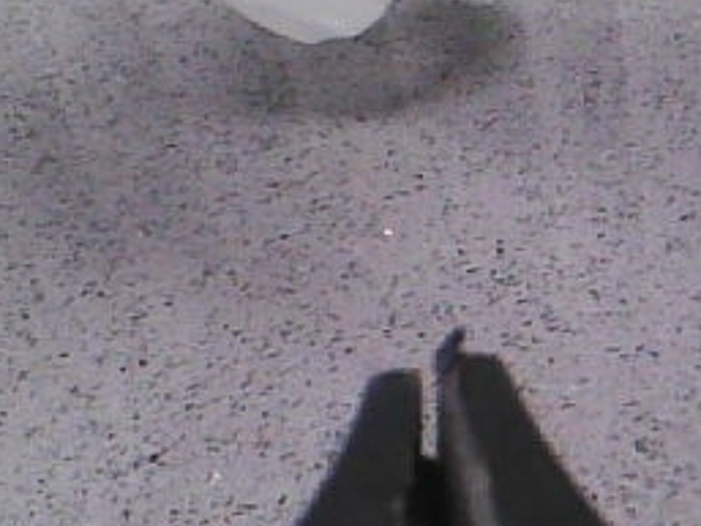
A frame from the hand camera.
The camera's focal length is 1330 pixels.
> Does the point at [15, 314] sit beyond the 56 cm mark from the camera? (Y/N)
N.
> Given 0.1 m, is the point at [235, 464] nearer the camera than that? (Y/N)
N.
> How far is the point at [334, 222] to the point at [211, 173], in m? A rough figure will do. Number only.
0.05
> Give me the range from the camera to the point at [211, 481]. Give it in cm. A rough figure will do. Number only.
32
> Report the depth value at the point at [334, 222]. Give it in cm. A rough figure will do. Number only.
38
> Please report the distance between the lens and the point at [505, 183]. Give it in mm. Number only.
381
